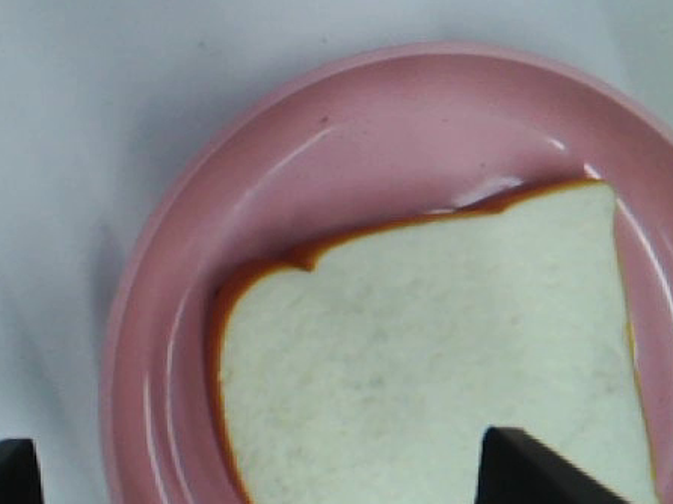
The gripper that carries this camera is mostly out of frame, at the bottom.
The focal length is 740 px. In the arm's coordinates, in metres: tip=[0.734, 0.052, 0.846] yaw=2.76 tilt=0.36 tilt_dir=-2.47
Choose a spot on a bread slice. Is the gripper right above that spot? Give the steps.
Bread slice: at (370, 353)
Going straight down, the gripper lands at: (182, 376)
Error right in the image ≈ 0.053 m
Error up in the image ≈ 0.010 m
Image right, in the arm's axes = (cos(yaw), sin(yaw)) = (cos(2.76), sin(2.76)) = (-0.928, 0.372)
Image up, in the arm's axes = (-sin(yaw), cos(yaw)) = (-0.372, -0.928)
Move = error right × image right + error up × image up = 0.053 × (-0.928, 0.372) + 0.010 × (-0.372, -0.928) = (-0.053, 0.010) m
Goal = tip + move = (0.734, 0.052) + (-0.053, 0.010) = (0.681, 0.062) m
Distance to move = √((-0.053)² + 0.010²) = 0.054 m
Lined up (within 0.02 m)? 0.054 ≥ 0.02, so no
